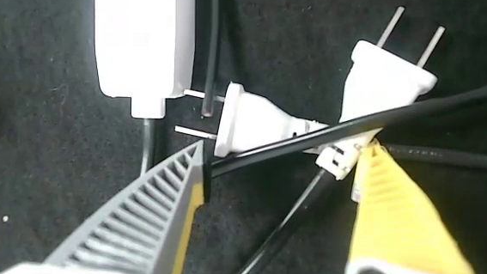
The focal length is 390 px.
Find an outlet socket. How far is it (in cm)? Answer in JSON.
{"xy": [144, 21], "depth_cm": 12.7}
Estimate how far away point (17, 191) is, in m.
0.16
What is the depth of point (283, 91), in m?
0.13
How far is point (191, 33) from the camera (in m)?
0.14
